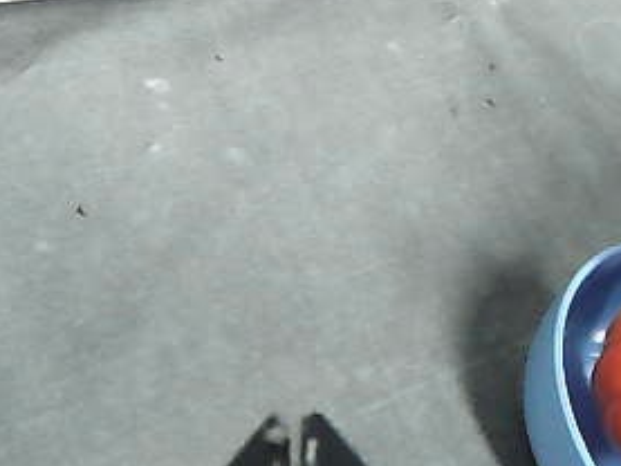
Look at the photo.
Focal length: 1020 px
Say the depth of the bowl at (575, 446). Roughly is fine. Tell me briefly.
From where the picture was taken, the bowl at (575, 446) is about 0.36 m away.
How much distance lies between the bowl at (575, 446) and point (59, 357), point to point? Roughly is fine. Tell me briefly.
The distance of the bowl at (575, 446) from point (59, 357) is about 0.18 m.
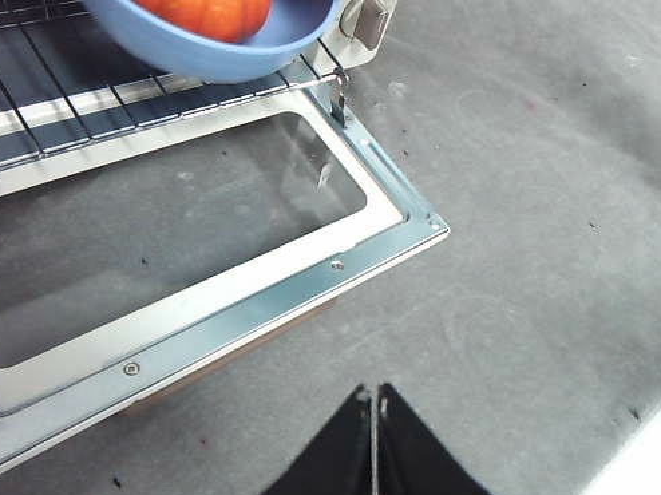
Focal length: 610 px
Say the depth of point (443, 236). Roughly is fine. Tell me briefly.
From where the picture was taken, point (443, 236) is about 0.38 m away.
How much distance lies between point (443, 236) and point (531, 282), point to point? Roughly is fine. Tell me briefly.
The distance of point (443, 236) from point (531, 282) is about 0.10 m.
